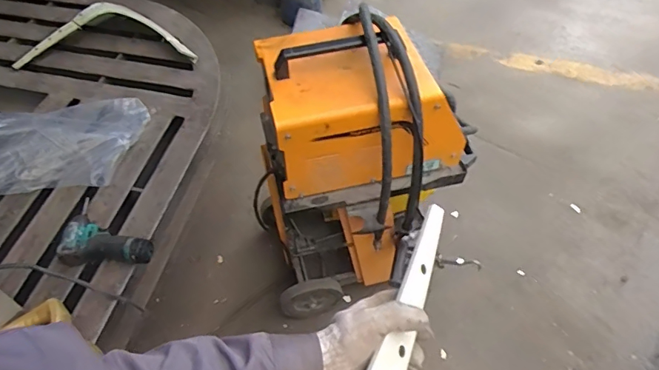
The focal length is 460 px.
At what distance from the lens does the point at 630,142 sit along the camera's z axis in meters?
1.987

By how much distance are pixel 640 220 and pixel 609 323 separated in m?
0.438

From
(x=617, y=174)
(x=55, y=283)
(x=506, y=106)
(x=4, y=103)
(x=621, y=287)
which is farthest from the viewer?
(x=506, y=106)

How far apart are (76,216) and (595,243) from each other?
1.642 meters

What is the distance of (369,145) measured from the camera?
976mm

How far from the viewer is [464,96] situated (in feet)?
6.674

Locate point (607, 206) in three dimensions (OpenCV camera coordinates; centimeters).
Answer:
(101.5, 7.7, 177.3)

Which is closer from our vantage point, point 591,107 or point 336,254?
point 336,254

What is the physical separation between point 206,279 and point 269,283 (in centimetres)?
24.0

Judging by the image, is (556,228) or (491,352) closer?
(491,352)

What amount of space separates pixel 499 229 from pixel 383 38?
1.028m

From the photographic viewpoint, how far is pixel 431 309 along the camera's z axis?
1.516m

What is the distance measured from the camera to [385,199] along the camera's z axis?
102.8 centimetres

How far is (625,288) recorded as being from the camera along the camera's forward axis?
5.168 feet

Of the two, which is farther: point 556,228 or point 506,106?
point 506,106

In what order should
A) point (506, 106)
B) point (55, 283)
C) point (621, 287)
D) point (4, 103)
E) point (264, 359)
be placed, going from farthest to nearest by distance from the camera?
point (506, 106)
point (621, 287)
point (4, 103)
point (55, 283)
point (264, 359)

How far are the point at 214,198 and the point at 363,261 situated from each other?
58.6 centimetres

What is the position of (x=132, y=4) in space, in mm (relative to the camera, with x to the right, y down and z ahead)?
(-697, -642, 1587)

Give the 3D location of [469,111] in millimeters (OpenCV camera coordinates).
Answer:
(575, -307, 1963)

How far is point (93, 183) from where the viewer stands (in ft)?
3.728

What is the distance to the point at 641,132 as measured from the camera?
6.612ft

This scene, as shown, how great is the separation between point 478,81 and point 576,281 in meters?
0.979

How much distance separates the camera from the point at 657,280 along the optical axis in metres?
1.589
